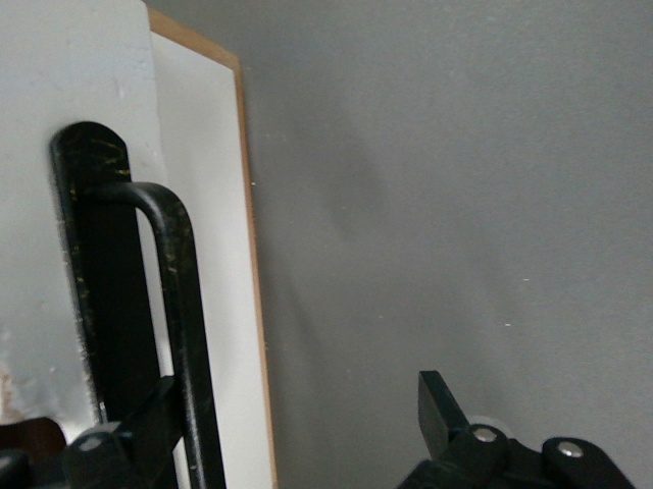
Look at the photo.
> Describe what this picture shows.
A robot gripper is at a black handle fixed to a worn white panel, with a plain grey surface filling the right side.
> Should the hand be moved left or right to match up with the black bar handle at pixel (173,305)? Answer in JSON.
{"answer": "left"}
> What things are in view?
Handle, white panels, gripper jaws, grey surface
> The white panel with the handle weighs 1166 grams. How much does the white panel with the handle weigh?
1166 grams
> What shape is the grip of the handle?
It is a long bar that curves at the top to meet its backplate.
